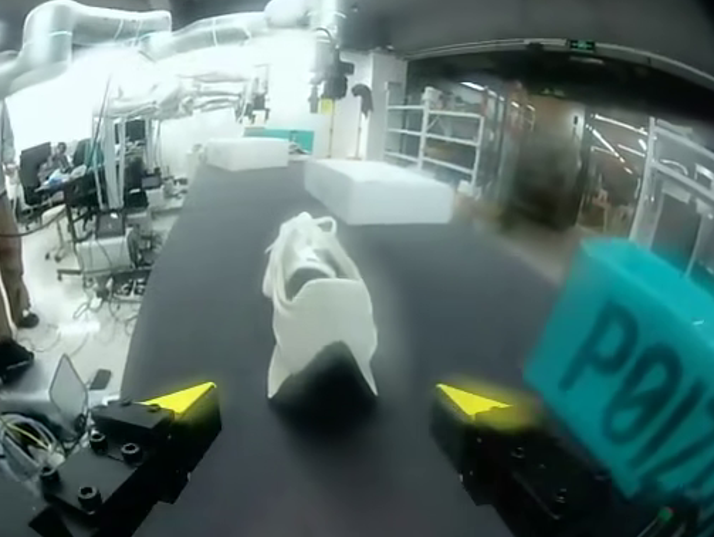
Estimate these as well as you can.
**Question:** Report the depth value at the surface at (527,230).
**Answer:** 372.0 centimeters

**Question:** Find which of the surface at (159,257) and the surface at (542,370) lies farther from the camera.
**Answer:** The surface at (159,257)

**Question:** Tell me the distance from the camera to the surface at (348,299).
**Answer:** 19.7 centimeters

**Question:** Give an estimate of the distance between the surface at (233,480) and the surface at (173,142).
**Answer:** 429.9 centimeters

